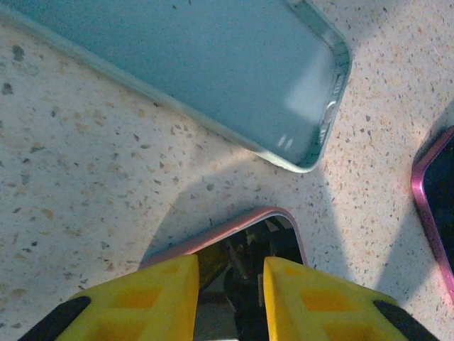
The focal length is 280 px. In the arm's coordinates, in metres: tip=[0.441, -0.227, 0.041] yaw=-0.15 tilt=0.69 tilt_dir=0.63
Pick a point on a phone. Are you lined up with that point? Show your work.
Phone: at (433, 174)
Going straight down, the gripper lands at: (213, 260)
Error right in the image: about 0.164 m
Error up in the image: about 0.031 m
Image right, in the arm's axes = (cos(yaw), sin(yaw)) = (cos(-0.15), sin(-0.15)) = (0.989, -0.149)
Image up, in the arm's axes = (-sin(yaw), cos(yaw)) = (0.149, 0.989)
Move = error right * image right + error up * image up = 0.164 * (0.989, -0.149) + 0.031 * (0.149, 0.989) = (0.167, 0.006) m
Target = tip + move = (0.441, -0.227) + (0.167, 0.006) = (0.608, -0.221) m
Distance to move = sqrt(0.167^2 + 0.006^2) = 0.167 m
Lined up (within 0.02 m)? 0.167 >= 0.02, so no
